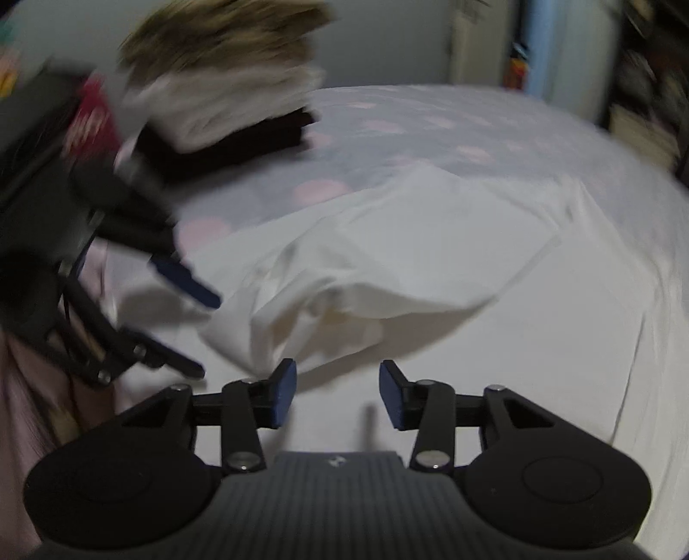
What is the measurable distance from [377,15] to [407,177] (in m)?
1.74

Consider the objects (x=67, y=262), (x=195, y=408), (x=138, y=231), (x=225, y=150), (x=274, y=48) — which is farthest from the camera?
(x=225, y=150)

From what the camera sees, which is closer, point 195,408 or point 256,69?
point 195,408

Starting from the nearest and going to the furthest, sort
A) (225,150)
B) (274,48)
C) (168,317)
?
(168,317) → (274,48) → (225,150)

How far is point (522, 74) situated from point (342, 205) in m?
4.00

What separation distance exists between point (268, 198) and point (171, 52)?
229 mm

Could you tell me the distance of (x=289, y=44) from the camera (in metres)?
0.32

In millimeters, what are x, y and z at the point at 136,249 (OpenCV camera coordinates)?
(-124, -25, 169)

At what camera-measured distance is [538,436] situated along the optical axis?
0.06 meters

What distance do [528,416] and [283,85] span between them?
44.6 centimetres

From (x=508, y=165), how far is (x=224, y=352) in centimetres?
51.8

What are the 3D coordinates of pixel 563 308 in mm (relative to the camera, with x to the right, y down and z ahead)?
(214, 18, 254)

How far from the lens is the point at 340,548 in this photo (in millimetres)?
35

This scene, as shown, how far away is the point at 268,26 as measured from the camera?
0.923 feet

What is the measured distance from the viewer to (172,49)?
0.26 m

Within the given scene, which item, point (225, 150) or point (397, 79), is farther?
point (397, 79)

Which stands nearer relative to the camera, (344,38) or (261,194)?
(261,194)

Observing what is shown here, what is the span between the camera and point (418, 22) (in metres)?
1.48

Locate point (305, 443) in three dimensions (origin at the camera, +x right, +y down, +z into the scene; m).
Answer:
(-0.020, 0.091, 0.175)

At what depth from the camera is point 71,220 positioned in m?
0.13

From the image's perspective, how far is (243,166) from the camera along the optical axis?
430mm

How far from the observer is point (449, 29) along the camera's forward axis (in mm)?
1584

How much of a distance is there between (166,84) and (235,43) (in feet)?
0.30
